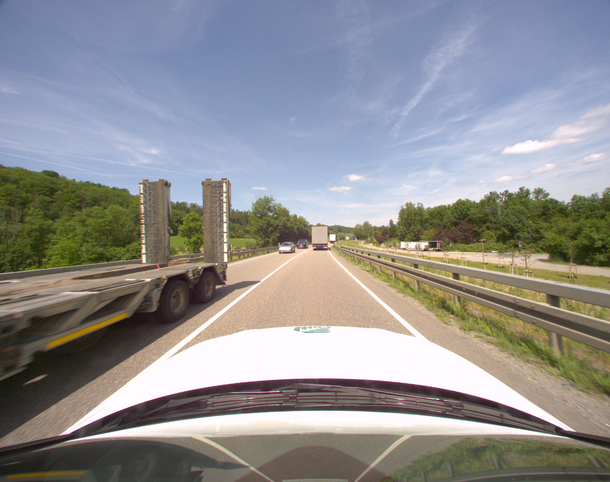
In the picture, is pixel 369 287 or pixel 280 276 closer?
pixel 369 287

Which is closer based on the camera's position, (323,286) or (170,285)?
(170,285)

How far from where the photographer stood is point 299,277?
9.67 m

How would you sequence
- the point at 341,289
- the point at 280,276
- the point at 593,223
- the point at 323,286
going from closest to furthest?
the point at 341,289
the point at 323,286
the point at 280,276
the point at 593,223

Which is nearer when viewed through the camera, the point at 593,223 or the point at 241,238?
the point at 241,238

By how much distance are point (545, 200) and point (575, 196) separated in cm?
1197

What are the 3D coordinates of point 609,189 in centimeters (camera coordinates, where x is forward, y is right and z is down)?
(4068, 5347, -889)

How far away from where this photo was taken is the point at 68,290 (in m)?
2.96

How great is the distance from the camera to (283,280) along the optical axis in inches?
355

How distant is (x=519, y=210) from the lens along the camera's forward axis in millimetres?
62342

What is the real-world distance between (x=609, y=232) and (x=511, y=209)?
3126cm

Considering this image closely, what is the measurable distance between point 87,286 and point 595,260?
5729cm

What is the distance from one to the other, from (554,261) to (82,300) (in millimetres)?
61041

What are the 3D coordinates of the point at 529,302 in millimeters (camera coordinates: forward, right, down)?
(2964, 2860, 806)

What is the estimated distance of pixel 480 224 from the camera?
72.0 m

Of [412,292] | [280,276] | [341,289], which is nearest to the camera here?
[412,292]

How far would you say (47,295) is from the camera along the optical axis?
265 cm

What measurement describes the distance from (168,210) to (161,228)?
0.67 meters

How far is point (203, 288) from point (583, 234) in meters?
56.7

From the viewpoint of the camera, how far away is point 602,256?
34665 millimetres

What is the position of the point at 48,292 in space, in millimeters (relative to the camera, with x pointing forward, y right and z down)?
(2934, -3356, 666)

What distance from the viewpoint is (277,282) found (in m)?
8.75

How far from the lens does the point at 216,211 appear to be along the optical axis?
771cm
